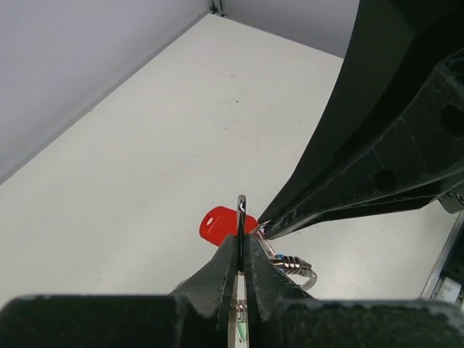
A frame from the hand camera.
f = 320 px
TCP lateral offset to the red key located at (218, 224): left 0.015m
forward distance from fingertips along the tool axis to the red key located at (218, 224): 0.028m
